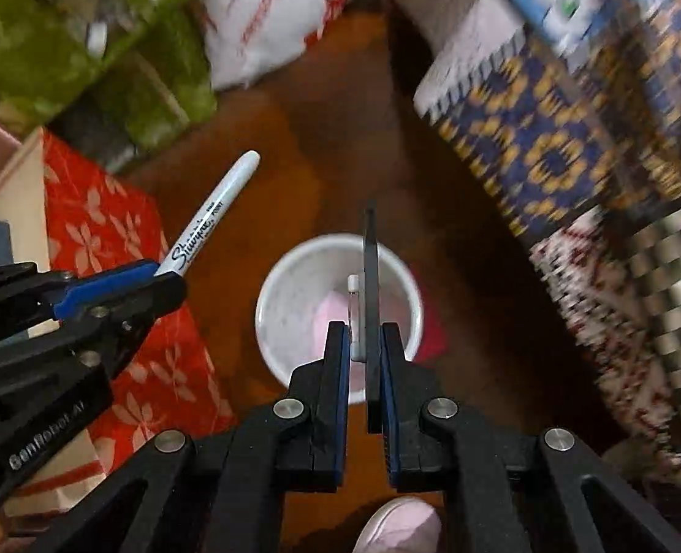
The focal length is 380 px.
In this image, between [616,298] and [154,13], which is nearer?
[616,298]

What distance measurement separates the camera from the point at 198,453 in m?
0.071

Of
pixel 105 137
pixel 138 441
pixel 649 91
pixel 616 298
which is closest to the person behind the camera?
pixel 649 91

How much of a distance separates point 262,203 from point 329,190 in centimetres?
12.6

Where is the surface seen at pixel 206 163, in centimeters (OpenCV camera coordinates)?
(-27.6, -22.6, 71.5)

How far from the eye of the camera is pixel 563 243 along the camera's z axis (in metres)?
0.244

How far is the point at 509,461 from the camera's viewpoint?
6.6 cm

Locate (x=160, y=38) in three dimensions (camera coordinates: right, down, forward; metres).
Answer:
(-0.329, -0.413, 0.521)

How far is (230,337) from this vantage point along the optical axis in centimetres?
63.6

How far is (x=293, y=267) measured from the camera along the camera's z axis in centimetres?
43.9

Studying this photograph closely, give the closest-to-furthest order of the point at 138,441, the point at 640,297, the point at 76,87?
the point at 640,297
the point at 138,441
the point at 76,87

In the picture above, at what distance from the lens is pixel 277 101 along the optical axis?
0.715 m

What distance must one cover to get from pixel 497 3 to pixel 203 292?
63.1cm

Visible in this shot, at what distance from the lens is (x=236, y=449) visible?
0.223 feet

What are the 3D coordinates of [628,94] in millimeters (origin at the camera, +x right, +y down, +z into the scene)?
(183, -111, 167)

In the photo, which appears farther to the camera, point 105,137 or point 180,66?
point 105,137

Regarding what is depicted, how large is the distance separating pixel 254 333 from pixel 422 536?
0.427m

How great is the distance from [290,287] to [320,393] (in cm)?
38.5

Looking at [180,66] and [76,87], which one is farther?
[180,66]

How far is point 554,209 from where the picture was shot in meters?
0.239

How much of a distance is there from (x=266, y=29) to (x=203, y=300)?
55.0 cm

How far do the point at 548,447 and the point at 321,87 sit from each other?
2.525 feet

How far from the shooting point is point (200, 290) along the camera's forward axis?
26.07 inches
